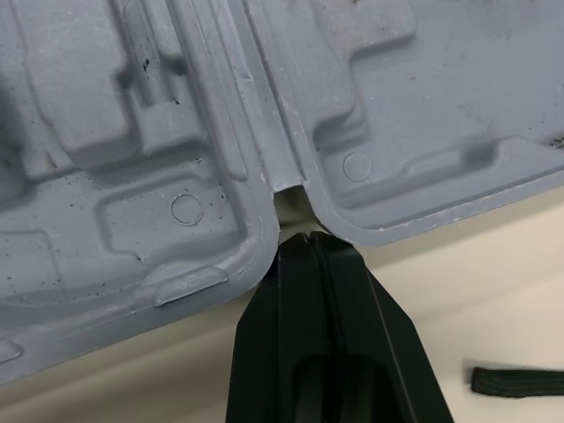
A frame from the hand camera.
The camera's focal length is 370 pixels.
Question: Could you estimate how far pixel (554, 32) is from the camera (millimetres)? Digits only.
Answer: 113

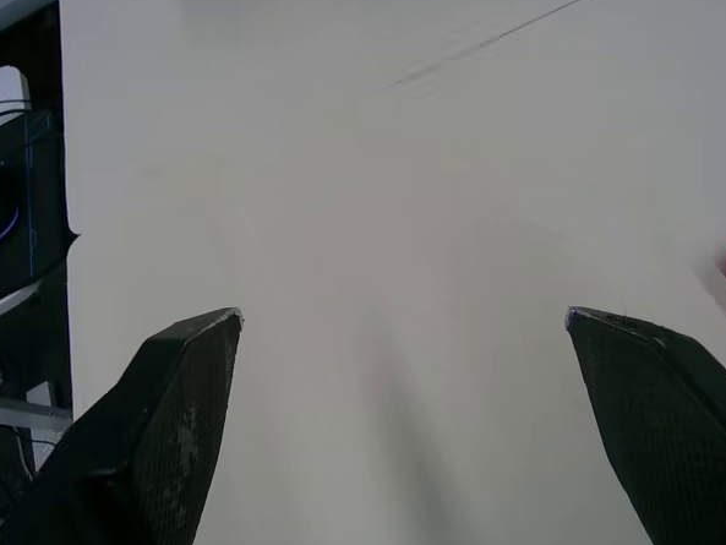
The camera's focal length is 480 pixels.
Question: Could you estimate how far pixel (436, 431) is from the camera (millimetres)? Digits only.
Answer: 189

